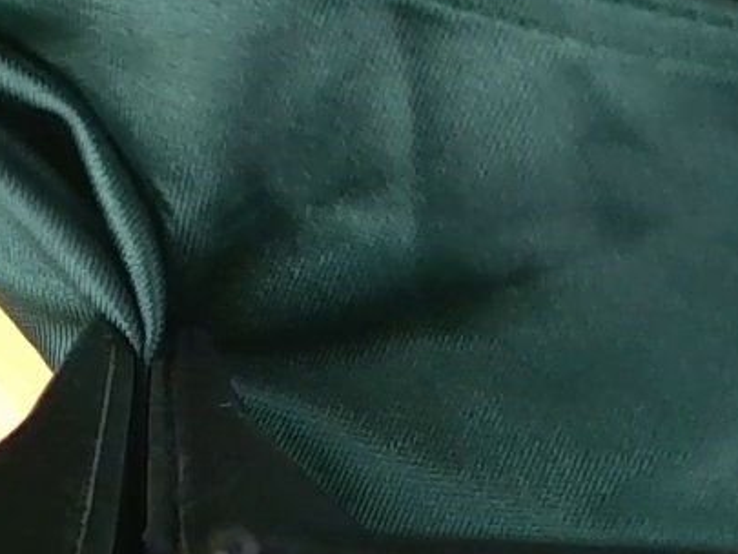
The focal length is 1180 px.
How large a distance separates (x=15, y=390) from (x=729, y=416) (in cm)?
9.2

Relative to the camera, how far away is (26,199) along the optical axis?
0.14 meters

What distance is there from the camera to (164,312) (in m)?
0.15

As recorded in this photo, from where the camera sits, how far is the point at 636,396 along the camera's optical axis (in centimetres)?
14.8

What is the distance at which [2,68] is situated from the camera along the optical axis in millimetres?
141

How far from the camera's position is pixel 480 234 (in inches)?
5.67

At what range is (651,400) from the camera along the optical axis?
14.8cm

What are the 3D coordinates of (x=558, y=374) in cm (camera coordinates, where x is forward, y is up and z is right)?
(14.8, -1.1, 2.2)

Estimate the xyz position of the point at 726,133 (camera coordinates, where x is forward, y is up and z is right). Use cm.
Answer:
(13.6, 1.6, 3.8)

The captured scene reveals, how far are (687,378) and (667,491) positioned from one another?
1.5 cm

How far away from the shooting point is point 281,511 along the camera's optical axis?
8.7 centimetres

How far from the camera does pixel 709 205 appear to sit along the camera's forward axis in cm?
13.9

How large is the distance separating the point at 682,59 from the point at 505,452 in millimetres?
52

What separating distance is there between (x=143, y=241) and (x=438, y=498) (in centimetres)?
5.0

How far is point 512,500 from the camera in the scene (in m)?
0.15

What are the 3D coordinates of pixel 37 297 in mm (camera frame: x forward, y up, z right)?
(153, -3, -45)

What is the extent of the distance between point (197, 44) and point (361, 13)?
0.02m
